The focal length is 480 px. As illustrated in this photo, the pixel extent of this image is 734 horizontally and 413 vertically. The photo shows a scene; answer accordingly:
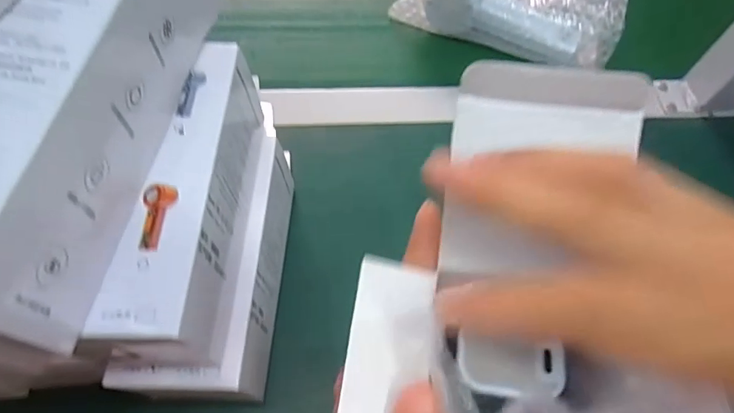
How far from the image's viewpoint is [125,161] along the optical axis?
0.209m

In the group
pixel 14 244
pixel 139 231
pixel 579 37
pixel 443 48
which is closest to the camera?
pixel 14 244

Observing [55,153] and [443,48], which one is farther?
[443,48]

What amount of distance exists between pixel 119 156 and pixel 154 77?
1.62 inches

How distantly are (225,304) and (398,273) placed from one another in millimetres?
128

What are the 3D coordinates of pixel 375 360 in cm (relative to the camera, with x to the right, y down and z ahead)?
(0.3, 5.6, 18.0)

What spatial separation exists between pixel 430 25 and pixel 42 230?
400 millimetres

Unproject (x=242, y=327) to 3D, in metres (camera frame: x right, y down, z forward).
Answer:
(-0.070, 0.067, 0.274)

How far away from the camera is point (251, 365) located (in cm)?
28.7

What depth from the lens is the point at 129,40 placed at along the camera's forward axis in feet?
0.640

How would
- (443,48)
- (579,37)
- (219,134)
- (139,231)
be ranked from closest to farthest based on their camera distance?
(139,231) → (219,134) → (579,37) → (443,48)

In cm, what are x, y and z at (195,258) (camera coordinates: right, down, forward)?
(-7.6, 2.3, 21.7)

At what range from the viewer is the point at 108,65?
0.603 ft

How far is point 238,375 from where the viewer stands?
10.35 inches

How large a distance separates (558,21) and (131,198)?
1.260ft

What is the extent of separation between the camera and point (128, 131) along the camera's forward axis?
8.17 inches

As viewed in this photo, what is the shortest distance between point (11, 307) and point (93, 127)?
0.067 m

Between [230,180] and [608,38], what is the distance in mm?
366

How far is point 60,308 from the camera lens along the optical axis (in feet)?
0.604

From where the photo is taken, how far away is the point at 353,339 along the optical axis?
0.595 feet

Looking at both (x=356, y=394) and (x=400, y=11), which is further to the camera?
(x=400, y=11)

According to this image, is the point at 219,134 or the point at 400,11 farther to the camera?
the point at 400,11

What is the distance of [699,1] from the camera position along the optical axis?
829mm
